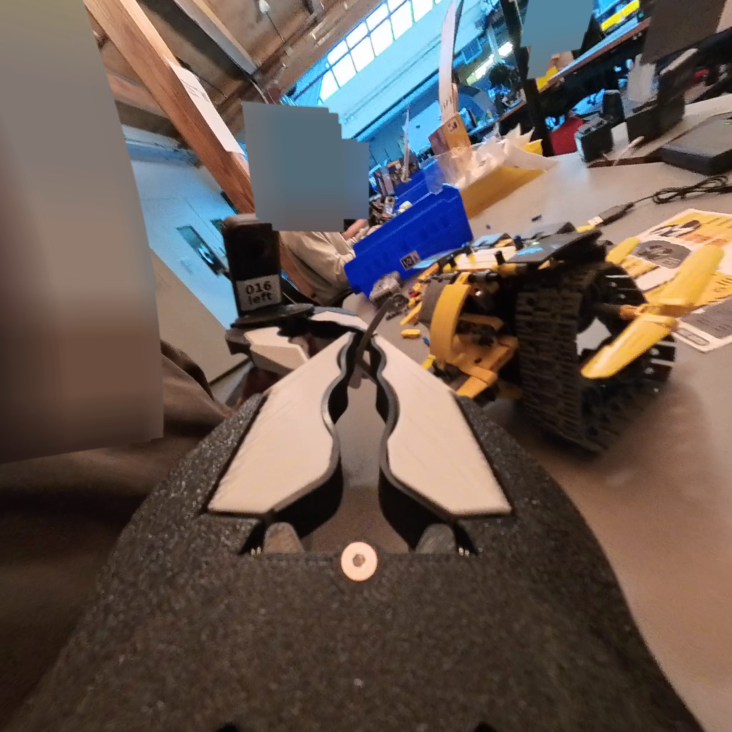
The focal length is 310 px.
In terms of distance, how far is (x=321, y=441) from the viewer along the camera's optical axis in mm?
80

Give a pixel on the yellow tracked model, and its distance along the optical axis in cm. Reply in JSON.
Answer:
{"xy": [554, 336], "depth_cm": 17.2}

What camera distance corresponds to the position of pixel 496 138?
0.805 m

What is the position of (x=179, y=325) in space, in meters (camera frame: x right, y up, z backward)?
(-2.197, 0.482, -3.615)

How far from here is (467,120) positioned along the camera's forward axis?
4.476m

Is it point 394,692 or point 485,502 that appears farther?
point 485,502

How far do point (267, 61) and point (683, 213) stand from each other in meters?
6.506

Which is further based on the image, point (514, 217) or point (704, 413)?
point (514, 217)

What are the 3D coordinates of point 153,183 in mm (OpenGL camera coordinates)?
(-2854, 2454, -4131)

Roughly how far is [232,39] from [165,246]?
9.656ft

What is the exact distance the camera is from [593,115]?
3.419 metres

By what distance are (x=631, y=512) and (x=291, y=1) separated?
6.595 meters

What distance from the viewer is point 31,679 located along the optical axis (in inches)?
5.87

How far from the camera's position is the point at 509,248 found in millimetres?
203

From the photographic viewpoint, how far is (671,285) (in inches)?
5.80

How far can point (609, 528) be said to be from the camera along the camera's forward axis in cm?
16.4

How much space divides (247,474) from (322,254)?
1226mm

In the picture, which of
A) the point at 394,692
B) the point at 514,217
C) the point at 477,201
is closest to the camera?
the point at 394,692
